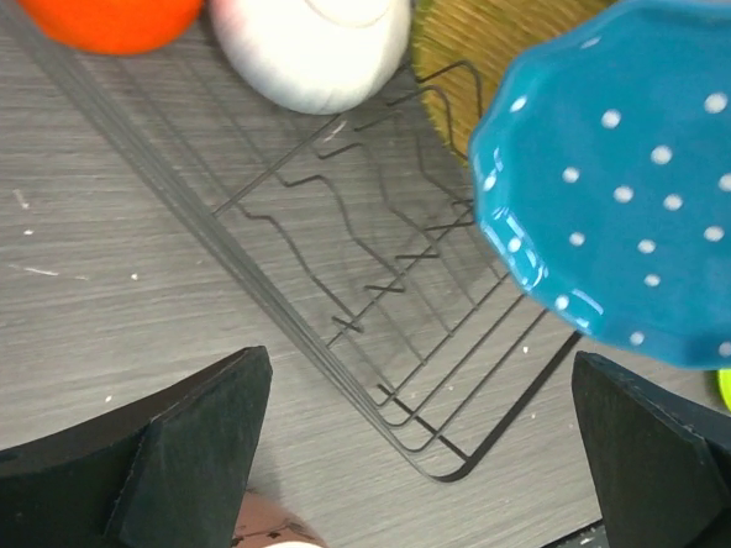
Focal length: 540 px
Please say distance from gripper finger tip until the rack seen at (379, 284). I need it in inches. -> 10in
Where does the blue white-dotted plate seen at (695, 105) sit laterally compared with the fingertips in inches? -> 4in right
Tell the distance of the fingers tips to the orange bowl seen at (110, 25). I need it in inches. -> 10in
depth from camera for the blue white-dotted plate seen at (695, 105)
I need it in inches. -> 8in
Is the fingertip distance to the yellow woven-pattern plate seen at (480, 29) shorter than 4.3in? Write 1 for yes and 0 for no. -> 0
